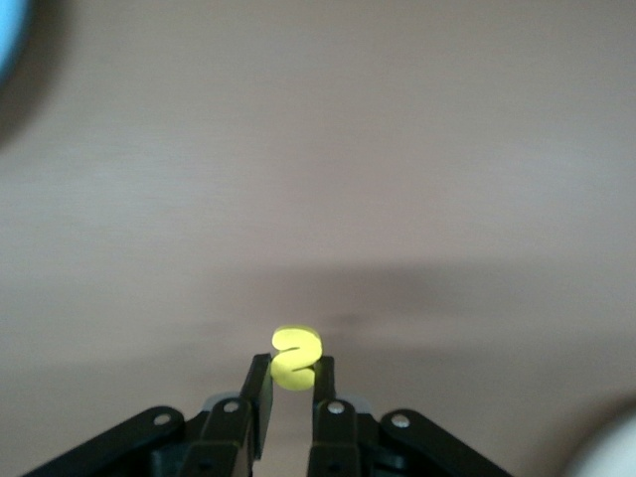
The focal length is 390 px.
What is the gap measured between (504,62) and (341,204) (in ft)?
0.438

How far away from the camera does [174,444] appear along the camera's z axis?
10.6 centimetres

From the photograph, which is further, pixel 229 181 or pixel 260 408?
pixel 229 181

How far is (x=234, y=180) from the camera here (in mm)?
222

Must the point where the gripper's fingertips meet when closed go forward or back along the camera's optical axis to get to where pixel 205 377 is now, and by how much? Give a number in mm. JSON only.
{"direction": "forward", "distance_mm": 58}

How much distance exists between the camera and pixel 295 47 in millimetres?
224

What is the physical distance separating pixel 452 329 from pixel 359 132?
131mm

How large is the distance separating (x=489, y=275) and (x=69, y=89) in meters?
0.269

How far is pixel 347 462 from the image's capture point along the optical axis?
88 mm

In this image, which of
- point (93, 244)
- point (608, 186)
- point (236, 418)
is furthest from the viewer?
point (608, 186)

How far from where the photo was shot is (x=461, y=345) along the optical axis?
23.3cm

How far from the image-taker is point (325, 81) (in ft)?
0.741

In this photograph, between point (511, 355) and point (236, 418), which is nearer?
point (236, 418)

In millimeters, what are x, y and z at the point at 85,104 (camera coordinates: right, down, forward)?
(-133, -77, 217)

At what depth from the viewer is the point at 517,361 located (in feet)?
0.771

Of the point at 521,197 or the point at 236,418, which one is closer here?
the point at 236,418

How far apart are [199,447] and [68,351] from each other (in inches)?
6.58

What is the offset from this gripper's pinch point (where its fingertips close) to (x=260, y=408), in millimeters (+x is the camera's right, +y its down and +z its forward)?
(-10, -1, -32)

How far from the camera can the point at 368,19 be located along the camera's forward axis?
0.227m

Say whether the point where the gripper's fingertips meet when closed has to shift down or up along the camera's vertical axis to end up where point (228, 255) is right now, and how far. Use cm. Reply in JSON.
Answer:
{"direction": "up", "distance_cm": 5.1}

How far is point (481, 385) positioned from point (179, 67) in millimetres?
261

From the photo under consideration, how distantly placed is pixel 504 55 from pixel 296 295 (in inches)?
7.61

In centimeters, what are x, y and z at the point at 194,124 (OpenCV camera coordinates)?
(-7.3, -6.6, 22.1)

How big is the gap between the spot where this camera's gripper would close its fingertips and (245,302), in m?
0.072

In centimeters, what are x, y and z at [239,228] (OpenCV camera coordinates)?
(-4.7, -0.7, 22.3)

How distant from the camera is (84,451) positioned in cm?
9.8

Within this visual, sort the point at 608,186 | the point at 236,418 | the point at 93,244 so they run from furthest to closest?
the point at 608,186
the point at 93,244
the point at 236,418
